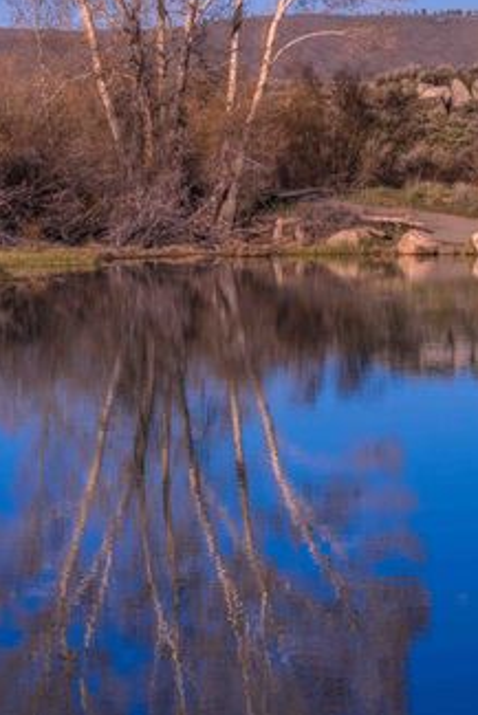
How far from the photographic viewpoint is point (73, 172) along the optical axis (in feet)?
98.6

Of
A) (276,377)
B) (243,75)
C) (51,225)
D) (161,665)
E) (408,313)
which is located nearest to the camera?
(161,665)

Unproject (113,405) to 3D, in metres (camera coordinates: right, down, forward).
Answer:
(-0.89, 0.34, 12.57)

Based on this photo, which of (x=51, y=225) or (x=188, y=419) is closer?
(x=188, y=419)

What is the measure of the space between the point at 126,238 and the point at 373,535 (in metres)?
21.5

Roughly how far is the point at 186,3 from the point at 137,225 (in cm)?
468

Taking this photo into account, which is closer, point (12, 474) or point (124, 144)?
point (12, 474)

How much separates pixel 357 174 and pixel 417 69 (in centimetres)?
3095

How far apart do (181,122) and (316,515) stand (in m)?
24.2

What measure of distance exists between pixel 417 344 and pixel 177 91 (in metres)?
15.8

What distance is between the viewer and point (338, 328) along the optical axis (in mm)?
17951

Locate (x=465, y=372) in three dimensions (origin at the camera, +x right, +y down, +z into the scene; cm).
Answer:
(186, 12, 1457)

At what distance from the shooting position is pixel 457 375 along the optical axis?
47.5ft

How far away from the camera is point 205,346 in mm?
16203

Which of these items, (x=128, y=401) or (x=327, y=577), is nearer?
(x=327, y=577)

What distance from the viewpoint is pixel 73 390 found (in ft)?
43.8

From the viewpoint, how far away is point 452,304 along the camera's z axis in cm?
2064

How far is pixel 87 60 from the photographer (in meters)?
32.7

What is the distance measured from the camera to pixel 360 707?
594cm

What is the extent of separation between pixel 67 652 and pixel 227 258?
23.1m

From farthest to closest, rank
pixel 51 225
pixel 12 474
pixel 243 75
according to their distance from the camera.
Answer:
1. pixel 243 75
2. pixel 51 225
3. pixel 12 474

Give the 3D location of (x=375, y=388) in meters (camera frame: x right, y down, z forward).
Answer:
(1.06, 0.24, 13.73)

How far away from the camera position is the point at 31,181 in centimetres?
2961
